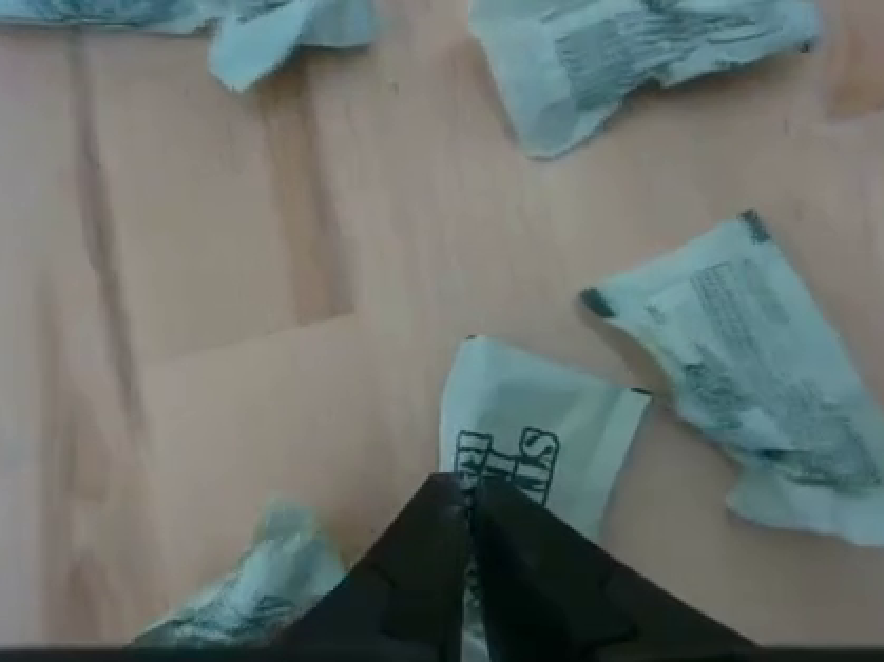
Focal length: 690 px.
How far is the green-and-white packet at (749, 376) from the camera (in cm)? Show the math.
Actual size ~ 5.4 cm
Edge pixels: (668, 256), (863, 544)
Size in the image = sqrt((863 - 668)**2 + (544 - 256)**2) = 348 px
Distance from the camera = focal length * actual size / size in the image = 690 * 5.4 / 348 = 10.7 cm
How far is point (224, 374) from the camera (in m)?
0.123
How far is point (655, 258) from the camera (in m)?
0.117
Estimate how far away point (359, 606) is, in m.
0.065
